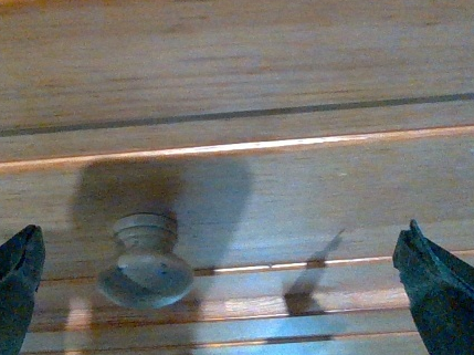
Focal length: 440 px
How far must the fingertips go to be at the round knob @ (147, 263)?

Roughly 1.6 centimetres

